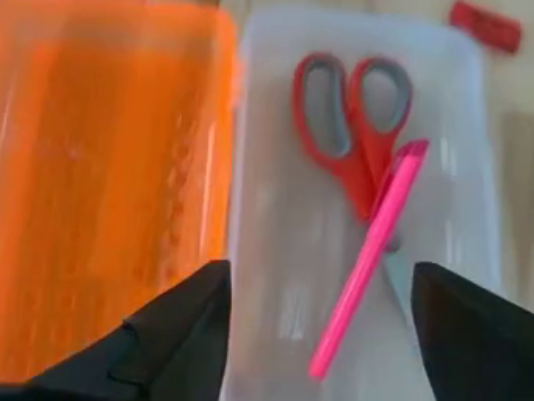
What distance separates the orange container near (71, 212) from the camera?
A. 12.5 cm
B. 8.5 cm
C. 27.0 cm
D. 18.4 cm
C. 27.0 cm
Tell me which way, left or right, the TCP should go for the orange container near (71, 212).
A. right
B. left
B. left
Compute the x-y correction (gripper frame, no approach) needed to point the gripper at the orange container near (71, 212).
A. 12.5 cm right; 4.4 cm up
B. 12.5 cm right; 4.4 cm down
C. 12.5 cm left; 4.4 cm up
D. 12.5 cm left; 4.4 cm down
D. 12.5 cm left; 4.4 cm down
